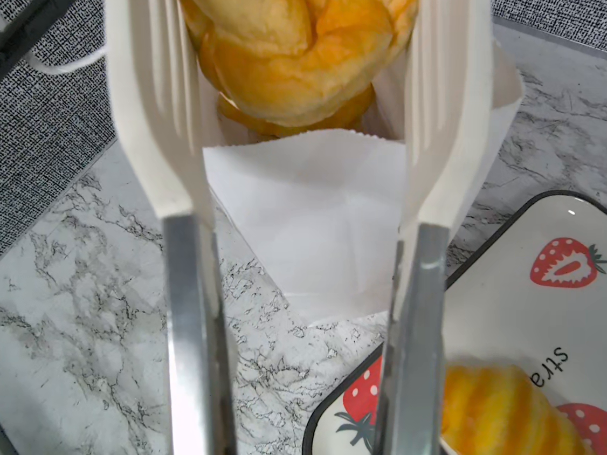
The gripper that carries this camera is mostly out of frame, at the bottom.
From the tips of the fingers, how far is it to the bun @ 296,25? 102 millimetres
